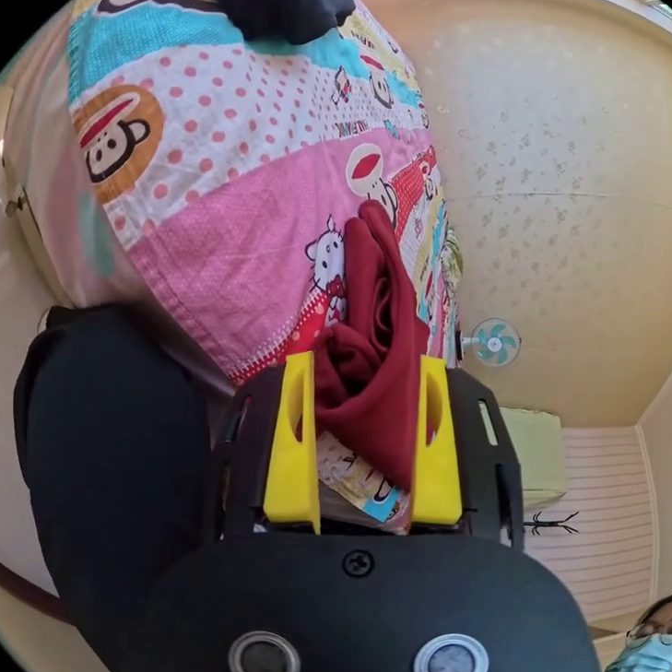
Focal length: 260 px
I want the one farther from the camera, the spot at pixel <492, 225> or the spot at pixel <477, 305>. the spot at pixel <477, 305>
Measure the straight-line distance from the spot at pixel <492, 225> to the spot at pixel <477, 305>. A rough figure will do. ~69 cm
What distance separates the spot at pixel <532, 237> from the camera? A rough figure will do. ~145 cm
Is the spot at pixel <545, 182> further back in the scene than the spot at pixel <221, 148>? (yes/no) yes
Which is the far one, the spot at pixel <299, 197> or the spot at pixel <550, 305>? the spot at pixel <550, 305>
